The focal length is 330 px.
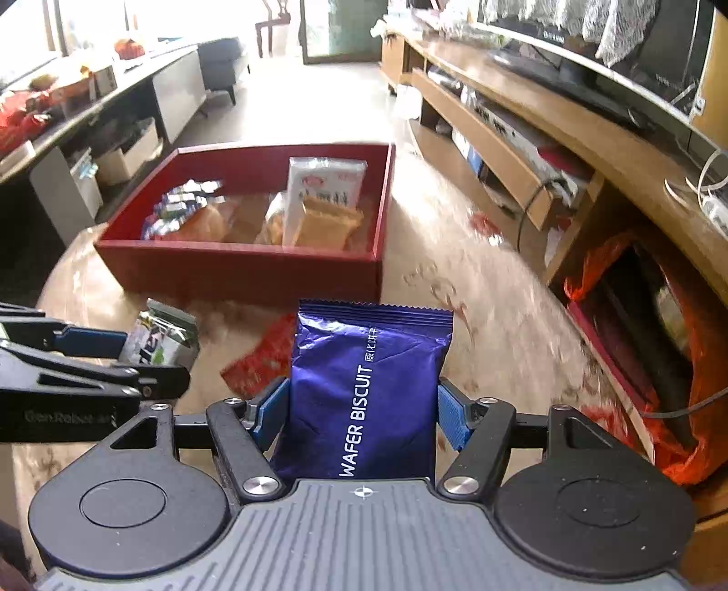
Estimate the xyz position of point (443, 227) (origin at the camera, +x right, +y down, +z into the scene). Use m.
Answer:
(0.084, -0.083, 0.340)

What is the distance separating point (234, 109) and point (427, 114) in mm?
1058

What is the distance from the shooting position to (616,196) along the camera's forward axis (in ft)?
0.996

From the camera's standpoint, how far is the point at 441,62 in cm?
51.3

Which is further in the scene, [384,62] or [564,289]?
[384,62]

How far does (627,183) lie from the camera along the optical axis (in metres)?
0.241

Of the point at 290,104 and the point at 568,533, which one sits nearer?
the point at 568,533

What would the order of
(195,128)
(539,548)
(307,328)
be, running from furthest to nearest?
(195,128) → (307,328) → (539,548)

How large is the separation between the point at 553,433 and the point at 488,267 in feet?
0.839

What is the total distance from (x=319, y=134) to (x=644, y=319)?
1145 mm

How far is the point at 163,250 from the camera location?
0.237 metres

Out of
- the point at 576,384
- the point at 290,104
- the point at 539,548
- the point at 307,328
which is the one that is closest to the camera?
the point at 539,548

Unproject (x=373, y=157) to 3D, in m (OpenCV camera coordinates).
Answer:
(0.012, -0.157, 0.334)

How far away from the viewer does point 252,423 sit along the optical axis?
91 mm

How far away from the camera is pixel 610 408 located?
0.217 meters

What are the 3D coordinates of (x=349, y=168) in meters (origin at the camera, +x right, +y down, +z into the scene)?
(-0.012, -0.123, 0.285)

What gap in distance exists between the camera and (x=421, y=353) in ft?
0.435

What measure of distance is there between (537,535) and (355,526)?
0.030 metres

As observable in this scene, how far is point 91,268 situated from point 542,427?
45.3cm

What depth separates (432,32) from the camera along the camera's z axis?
0.852 m

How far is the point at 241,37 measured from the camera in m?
1.214

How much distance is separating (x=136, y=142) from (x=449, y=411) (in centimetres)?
103.3
